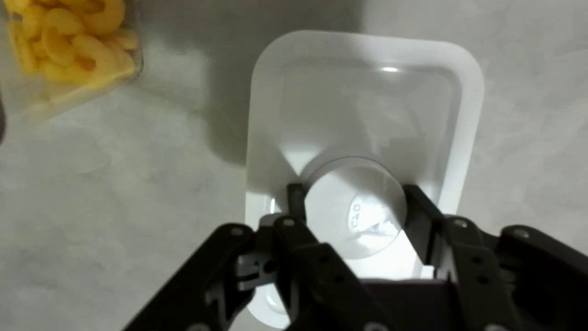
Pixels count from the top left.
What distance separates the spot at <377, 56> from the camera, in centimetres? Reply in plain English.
The camera is separated from the spot at <377, 56> by 16.1 centimetres.
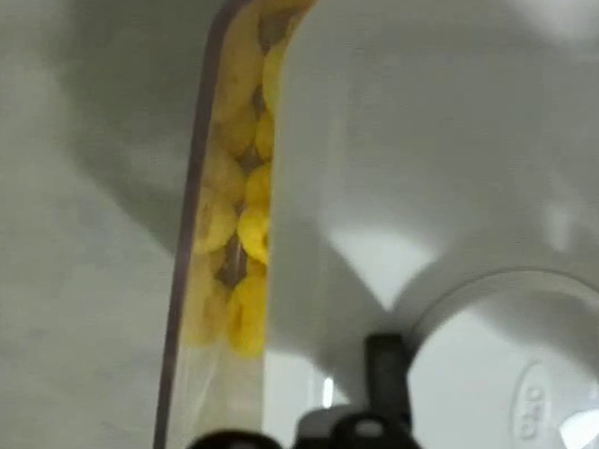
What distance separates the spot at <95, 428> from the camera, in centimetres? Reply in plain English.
The camera is separated from the spot at <95, 428> by 39.6 centimetres.
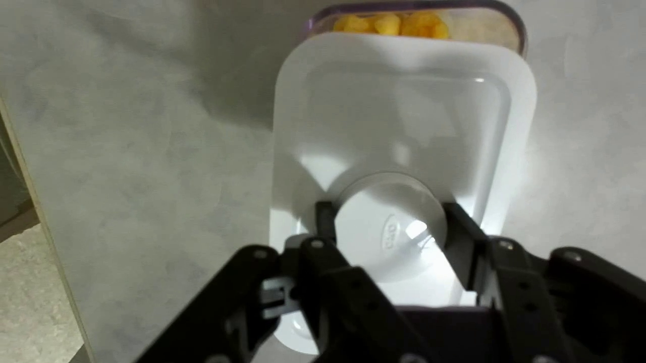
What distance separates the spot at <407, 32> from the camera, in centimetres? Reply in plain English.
The camera is separated from the spot at <407, 32> by 27.0 centimetres.
